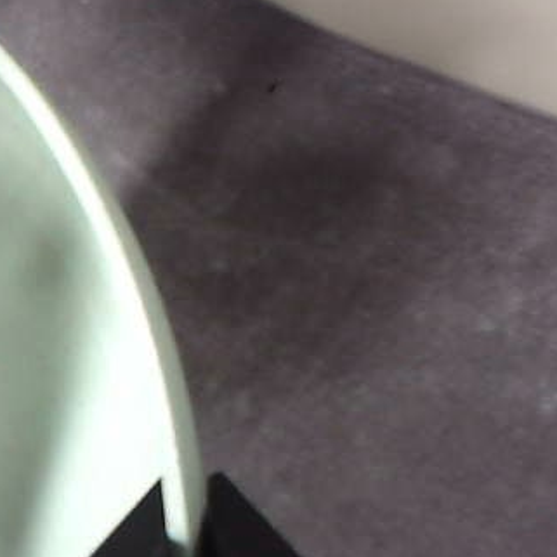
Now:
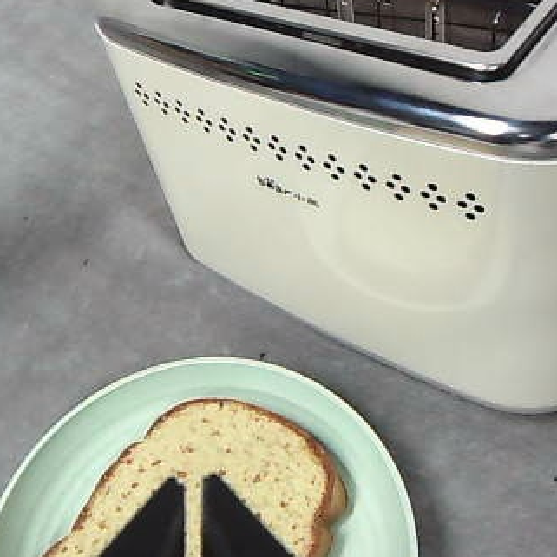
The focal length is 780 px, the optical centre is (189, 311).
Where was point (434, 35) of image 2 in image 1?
out of view
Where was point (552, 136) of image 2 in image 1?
out of view
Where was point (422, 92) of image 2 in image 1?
out of view
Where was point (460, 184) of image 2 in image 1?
out of view
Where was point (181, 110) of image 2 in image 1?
out of view
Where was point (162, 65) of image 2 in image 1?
out of view
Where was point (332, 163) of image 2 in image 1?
out of view
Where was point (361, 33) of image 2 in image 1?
out of view
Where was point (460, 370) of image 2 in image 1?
out of view
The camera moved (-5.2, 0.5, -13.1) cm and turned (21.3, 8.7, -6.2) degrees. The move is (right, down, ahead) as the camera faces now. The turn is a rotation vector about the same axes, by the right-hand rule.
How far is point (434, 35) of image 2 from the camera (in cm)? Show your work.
In image 1: out of view, so can't triangulate
Depth: about 30.9 cm
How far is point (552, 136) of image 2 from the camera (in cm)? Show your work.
In image 1: out of view, so can't triangulate
Depth: about 23.3 cm
